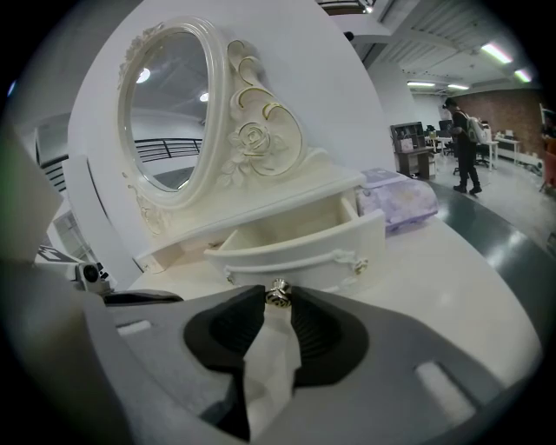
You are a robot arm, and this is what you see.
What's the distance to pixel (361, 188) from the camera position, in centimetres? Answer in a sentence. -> Pixel (361, 188) sits about 15.5 cm away.
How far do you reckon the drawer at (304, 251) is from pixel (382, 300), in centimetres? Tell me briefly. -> Estimated: 9.4 cm.
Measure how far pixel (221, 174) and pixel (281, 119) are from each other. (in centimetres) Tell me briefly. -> Around 17.3 cm.
